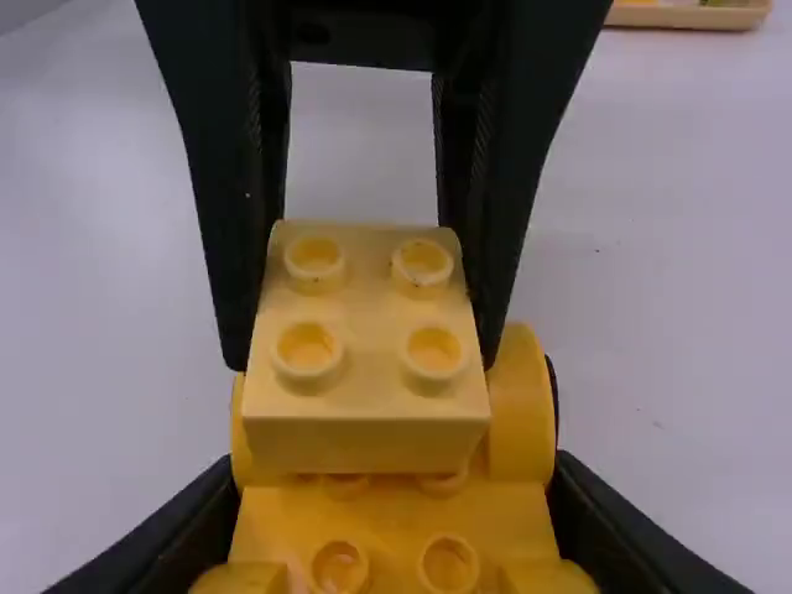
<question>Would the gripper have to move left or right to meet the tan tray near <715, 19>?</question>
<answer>The side of the gripper that the tan tray near <715, 19> is on is the right.</answer>
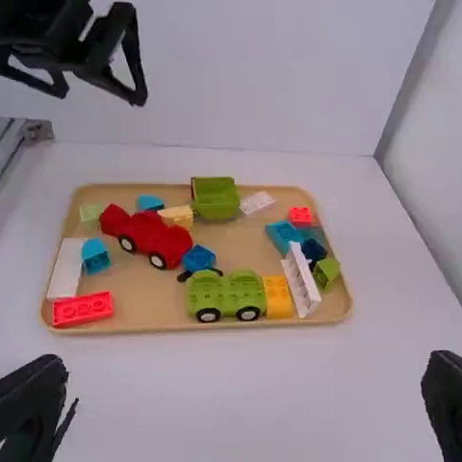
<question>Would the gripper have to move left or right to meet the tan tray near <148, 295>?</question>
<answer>The side of the gripper that the tan tray near <148, 295> is on is the left.</answer>
